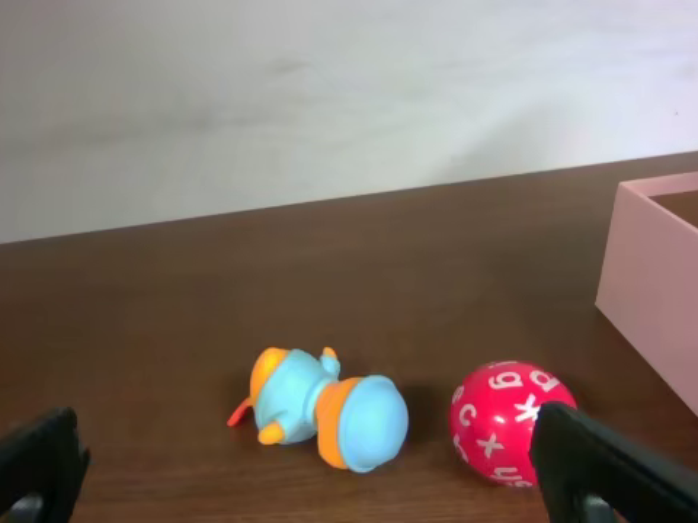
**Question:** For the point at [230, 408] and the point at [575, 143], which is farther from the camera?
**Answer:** The point at [575, 143].

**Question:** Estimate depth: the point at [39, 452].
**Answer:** Around 3.0 in.

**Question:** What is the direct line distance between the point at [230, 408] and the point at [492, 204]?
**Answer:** Around 14.9 in.

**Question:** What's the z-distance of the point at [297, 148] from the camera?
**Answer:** Around 23.2 in.

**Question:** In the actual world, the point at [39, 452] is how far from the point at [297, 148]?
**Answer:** Around 21.3 in.

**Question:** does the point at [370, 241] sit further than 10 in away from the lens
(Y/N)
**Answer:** Y.

